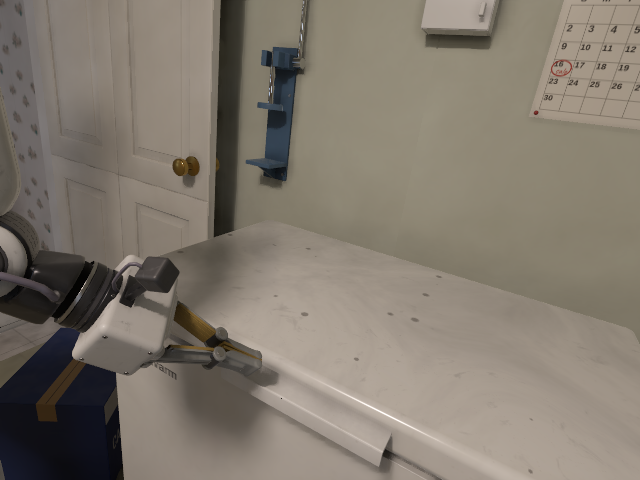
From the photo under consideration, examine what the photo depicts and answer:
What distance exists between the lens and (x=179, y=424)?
2.223 feet

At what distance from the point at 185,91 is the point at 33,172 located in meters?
1.454

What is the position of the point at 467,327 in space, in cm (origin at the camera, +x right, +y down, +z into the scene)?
(26.2, 15.5, 65.8)

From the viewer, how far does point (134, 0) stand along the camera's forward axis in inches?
42.83

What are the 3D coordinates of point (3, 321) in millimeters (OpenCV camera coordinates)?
(-472, 122, 553)

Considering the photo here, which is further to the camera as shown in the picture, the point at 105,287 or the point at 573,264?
the point at 573,264

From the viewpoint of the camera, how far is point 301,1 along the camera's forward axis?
104.1cm

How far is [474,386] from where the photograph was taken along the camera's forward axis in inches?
20.13

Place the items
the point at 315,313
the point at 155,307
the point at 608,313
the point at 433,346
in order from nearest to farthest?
the point at 155,307, the point at 433,346, the point at 315,313, the point at 608,313

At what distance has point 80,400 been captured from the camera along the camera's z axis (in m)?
1.038

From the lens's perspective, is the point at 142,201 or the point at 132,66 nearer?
the point at 132,66

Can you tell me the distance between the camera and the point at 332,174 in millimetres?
1125

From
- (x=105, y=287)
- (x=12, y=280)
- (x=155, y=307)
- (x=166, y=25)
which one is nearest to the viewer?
(x=12, y=280)

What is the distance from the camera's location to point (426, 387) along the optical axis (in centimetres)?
49.7

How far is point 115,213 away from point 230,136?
1.759 ft

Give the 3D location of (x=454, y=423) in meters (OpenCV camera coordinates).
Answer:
(0.161, 0.220, 0.444)

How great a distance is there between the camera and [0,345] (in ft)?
5.454

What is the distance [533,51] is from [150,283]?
0.911m

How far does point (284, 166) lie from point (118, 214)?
685 millimetres

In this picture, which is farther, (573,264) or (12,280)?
(573,264)

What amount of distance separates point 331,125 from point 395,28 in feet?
0.967

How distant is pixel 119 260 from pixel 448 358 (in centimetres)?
132.5

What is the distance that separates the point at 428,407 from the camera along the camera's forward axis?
1.519ft
